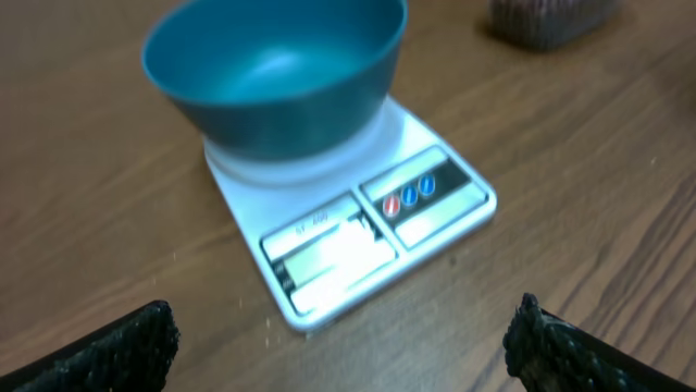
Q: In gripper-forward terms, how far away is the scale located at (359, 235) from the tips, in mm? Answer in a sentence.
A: The remaining forward travel before the fingers are even with the scale located at (359, 235) is 115 millimetres.
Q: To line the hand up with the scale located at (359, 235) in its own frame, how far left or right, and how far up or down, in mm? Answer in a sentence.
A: The alignment correction needed for the scale located at (359, 235) in the gripper frame is 7 millimetres right and 46 millimetres down.
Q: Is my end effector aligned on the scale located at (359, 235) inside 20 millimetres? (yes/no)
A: no
